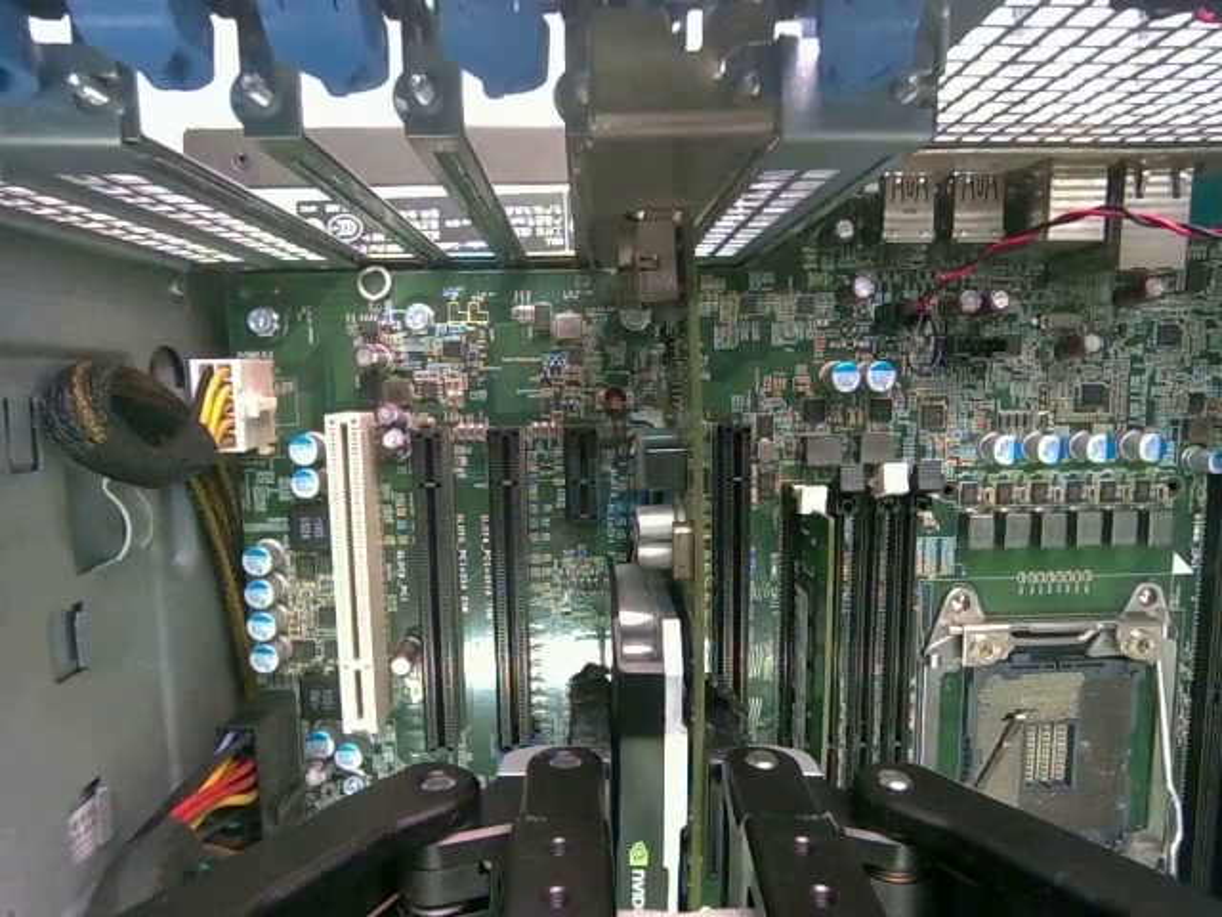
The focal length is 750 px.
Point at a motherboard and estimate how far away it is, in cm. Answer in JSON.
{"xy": [951, 491], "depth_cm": 21.1}
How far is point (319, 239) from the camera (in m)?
0.164
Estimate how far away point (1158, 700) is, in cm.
21.8
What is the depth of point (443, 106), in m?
0.094
